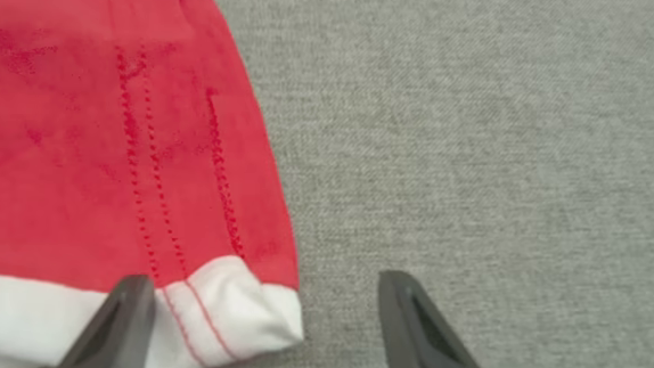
The spot at (1, 78) vs the spot at (639, 236), which is nearer the lens? Answer in a sentence. Answer: Weighing the spot at (1, 78) against the spot at (639, 236) for camera distance, the nearer is the spot at (1, 78).
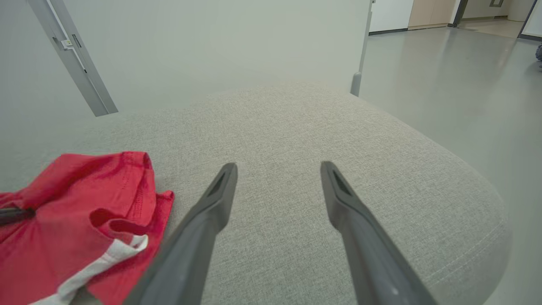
The spot at (503, 112) vs the spot at (217, 114), which is nearer the lens? Answer in a sentence. Answer: Weighing the spot at (503, 112) against the spot at (217, 114) for camera distance, the nearer is the spot at (217, 114).
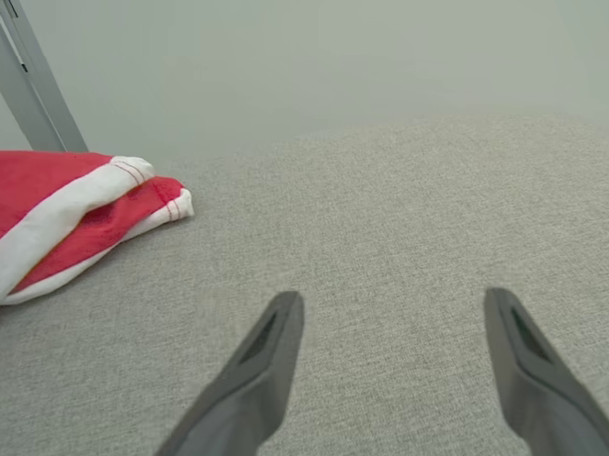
The spot at (498, 187) vs the spot at (512, 326), which is nearer the lens? Answer in a sentence. Answer: Weighing the spot at (498, 187) against the spot at (512, 326) for camera distance, the nearer is the spot at (512, 326).
